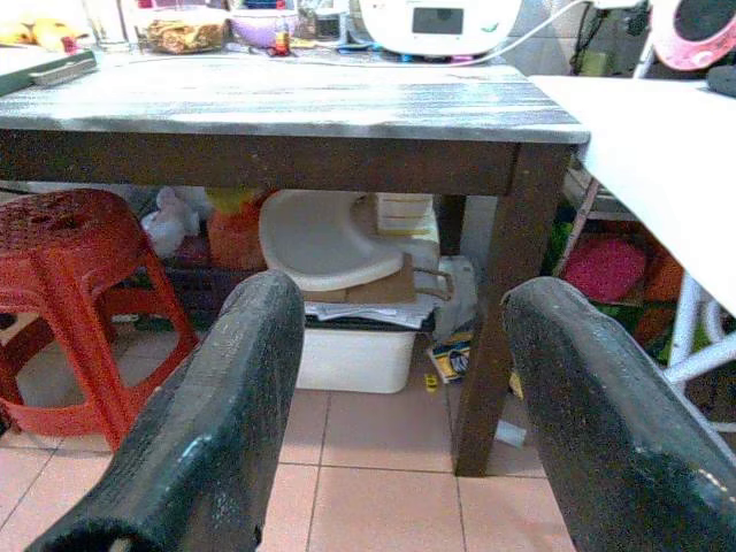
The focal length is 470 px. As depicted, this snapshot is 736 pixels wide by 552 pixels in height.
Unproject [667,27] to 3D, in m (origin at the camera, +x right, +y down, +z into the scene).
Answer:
(0.454, -0.361, 0.706)

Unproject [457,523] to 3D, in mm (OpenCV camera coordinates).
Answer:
(165, 463, 843)

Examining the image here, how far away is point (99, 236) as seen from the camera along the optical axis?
2.657ft

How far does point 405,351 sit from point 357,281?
0.181 m

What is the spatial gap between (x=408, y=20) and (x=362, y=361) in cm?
67.0

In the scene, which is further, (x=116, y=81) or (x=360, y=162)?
(x=116, y=81)

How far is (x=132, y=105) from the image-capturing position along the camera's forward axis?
55.9 centimetres

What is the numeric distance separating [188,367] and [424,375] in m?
1.091

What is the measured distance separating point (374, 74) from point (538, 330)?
2.343 ft

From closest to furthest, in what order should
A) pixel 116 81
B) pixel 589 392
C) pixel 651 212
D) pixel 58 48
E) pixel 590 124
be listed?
pixel 589 392 < pixel 651 212 < pixel 590 124 < pixel 116 81 < pixel 58 48

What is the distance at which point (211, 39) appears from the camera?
873 mm

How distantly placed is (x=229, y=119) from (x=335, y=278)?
50.1 cm

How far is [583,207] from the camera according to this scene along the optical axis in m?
0.924

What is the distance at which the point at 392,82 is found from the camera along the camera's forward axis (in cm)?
67.9

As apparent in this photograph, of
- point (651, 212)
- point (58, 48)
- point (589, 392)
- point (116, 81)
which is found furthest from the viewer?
point (58, 48)

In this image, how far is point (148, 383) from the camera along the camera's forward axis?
93.2cm

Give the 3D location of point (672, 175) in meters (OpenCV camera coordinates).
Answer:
(0.246, -0.074, 0.375)

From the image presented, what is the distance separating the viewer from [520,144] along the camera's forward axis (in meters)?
0.524

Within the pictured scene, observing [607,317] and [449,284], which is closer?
[607,317]

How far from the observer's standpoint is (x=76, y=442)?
0.991 metres

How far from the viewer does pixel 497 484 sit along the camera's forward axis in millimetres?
900

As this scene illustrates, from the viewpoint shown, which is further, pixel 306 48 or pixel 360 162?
pixel 306 48

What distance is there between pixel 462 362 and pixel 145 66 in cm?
82.9
